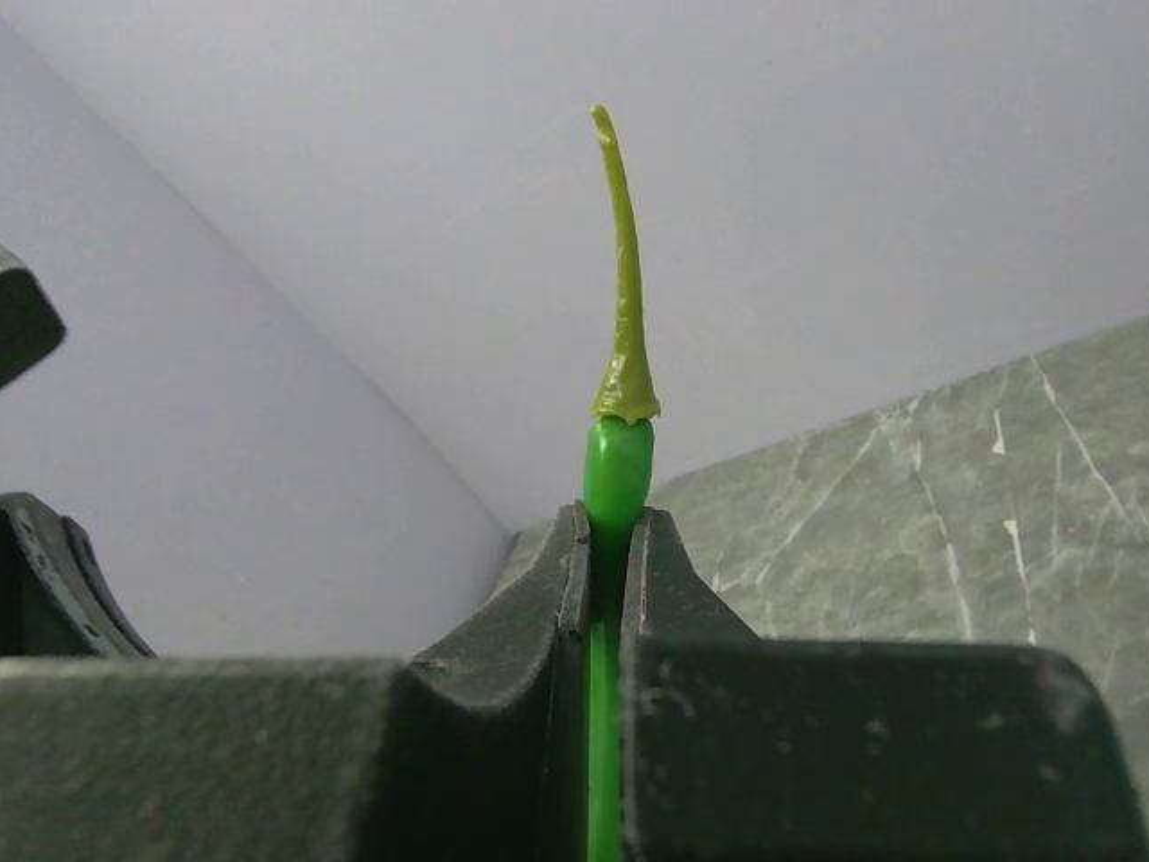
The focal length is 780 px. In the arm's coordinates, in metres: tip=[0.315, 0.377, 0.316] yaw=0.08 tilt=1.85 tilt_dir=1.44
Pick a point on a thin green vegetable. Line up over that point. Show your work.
Thin green vegetable: at (618, 453)
Going straight down, the gripper lands: below the image
Offset right in the image ≈ 0.010 m
Offset up in the image ≈ -0.007 m (measured in the arm's xy plane; from this camera angle, the point appears above the landing spot)
Image right, in the arm's axes = (cos(yaw), sin(yaw)) = (cos(0.08), sin(0.08)) = (0.997, 0.080)
Image up, in the arm's axes = (-sin(yaw), cos(yaw)) = (-0.080, 0.997)
Move = offset right · image right + offset up · image up = 0.010 · (0.997, 0.080) + (-0.007) · (-0.080, 0.997) = (0.011, -0.006) m
New position = tip + move = (0.315, 0.377) + (0.011, -0.006) = (0.326, 0.371) m
Length of the move = √(0.011² + (-0.006)²) = 0.013 m
Already lined up (within 0.02 m)? 0.013 < 0.02, so yes
